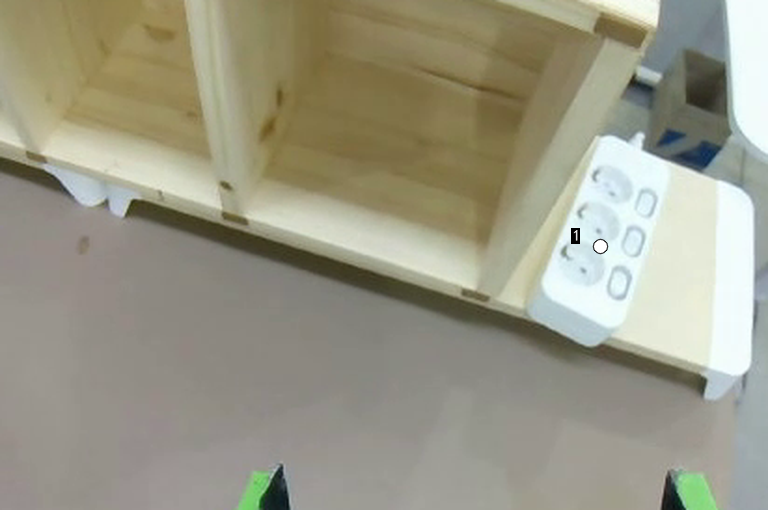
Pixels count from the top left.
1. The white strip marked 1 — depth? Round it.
It's about 0.51 m away.
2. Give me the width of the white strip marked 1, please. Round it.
Something like 0.07 m.
